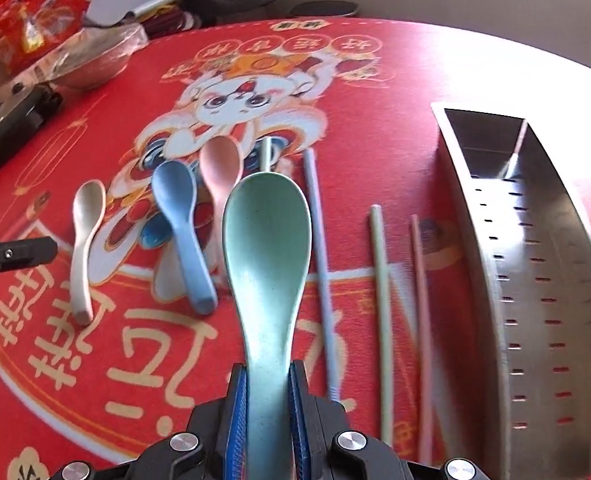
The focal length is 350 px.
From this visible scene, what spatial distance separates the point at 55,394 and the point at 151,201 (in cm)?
18.2

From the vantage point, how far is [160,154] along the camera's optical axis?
336mm

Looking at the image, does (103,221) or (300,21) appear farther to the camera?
(300,21)

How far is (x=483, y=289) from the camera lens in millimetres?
176

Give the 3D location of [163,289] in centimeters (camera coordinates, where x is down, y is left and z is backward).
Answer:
(3.3, 9.2, -23.3)

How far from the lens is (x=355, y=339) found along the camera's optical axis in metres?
0.194

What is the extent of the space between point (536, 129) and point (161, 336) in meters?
0.333

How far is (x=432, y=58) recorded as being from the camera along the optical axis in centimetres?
40.2

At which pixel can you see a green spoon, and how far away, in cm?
[266,244], 14.0 cm

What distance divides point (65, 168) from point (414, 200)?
398 millimetres

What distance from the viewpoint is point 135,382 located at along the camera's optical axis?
192 mm

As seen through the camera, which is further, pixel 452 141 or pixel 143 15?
pixel 143 15

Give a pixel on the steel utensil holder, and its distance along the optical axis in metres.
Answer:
(550, 278), 0.196 metres

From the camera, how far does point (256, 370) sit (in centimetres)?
11.3

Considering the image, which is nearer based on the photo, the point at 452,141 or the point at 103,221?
the point at 452,141

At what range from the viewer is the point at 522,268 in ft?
0.670

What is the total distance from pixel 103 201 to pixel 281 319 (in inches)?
9.48

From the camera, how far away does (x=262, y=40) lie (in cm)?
49.9

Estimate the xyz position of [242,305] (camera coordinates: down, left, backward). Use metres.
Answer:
(0.024, 0.020, -0.129)
